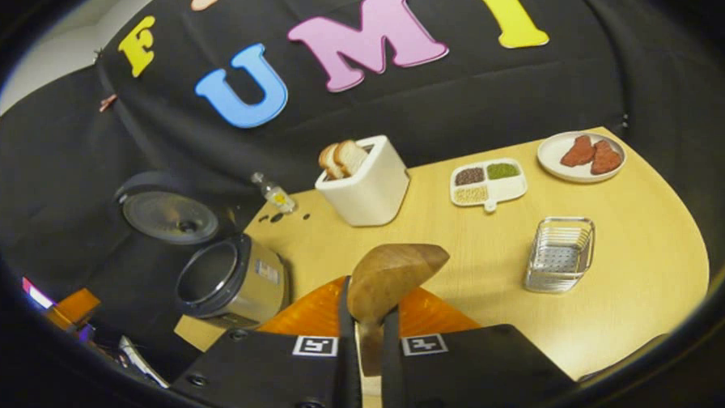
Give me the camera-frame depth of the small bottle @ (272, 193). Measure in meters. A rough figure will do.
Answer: About 0.70 m from the camera.
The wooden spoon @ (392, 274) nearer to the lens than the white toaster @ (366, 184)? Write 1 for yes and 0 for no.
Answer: 1
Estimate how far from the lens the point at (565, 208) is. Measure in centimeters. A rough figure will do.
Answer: It's about 32 cm away.
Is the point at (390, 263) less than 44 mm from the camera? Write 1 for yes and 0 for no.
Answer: 0
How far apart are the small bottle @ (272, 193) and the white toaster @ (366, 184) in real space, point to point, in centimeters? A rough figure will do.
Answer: That's roughly 36 cm.
